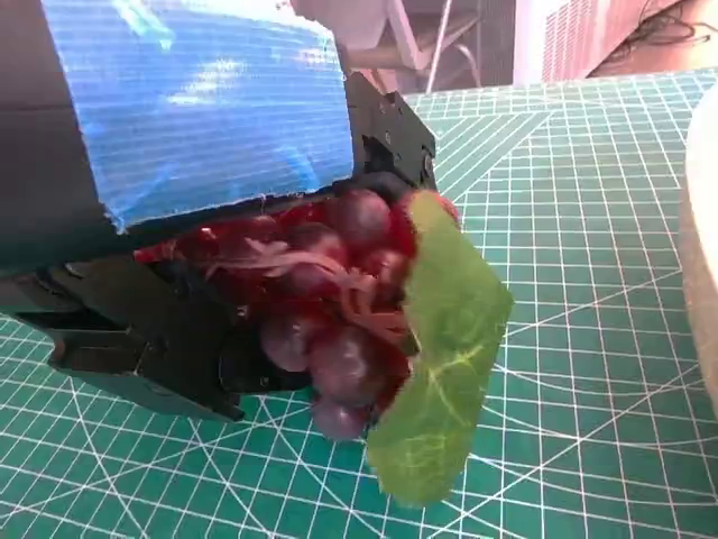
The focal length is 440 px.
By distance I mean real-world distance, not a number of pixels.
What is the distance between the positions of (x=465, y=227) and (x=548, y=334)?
6.4 centimetres

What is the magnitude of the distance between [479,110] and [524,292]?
6.12 inches

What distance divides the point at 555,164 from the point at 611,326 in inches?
3.96

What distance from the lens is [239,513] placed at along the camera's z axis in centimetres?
11.6

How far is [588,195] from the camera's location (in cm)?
18.8

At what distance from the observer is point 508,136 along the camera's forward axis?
0.237 meters

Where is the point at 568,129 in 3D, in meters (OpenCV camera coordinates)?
(0.112, -0.075, 0.231)

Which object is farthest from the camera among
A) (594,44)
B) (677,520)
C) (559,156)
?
(594,44)

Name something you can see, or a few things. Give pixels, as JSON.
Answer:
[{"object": "grapes", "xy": [338, 304]}]

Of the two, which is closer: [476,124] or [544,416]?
[544,416]

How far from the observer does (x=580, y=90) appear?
0.264m

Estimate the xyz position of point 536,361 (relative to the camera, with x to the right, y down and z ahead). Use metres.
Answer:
(0.055, 0.027, 0.134)

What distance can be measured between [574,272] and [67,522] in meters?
0.179

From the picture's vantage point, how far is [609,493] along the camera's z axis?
0.338ft

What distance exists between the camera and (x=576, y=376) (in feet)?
0.418

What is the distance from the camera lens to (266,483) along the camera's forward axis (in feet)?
0.398

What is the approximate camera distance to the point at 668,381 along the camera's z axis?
0.396ft

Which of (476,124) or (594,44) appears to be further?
(594,44)
